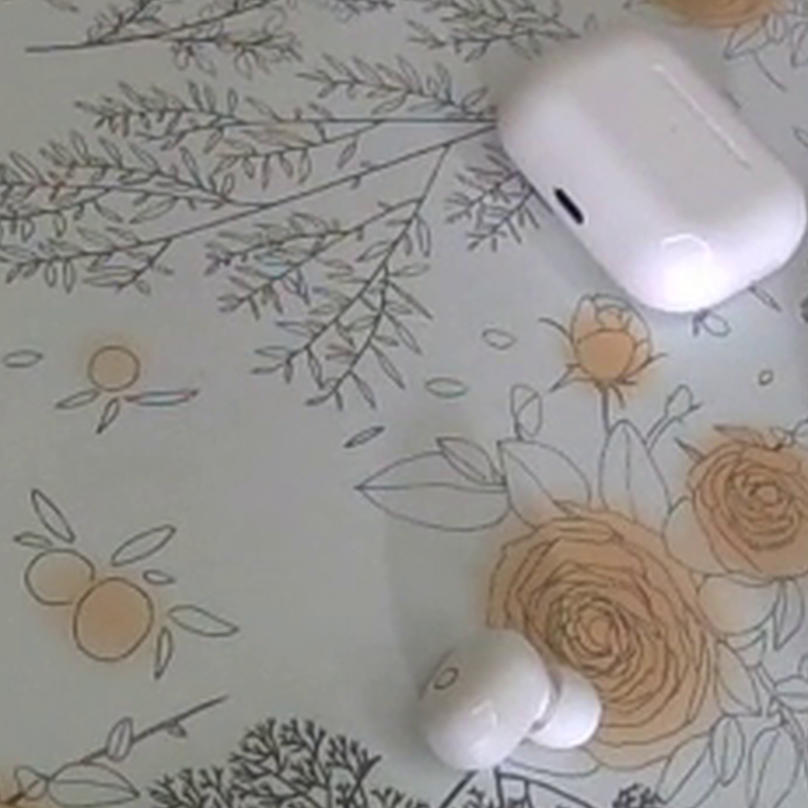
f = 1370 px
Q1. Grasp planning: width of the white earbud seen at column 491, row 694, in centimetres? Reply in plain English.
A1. Approximately 1.6 cm.

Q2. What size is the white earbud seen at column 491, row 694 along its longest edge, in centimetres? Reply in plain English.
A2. I'd put the white earbud seen at column 491, row 694 at 2.4 cm.

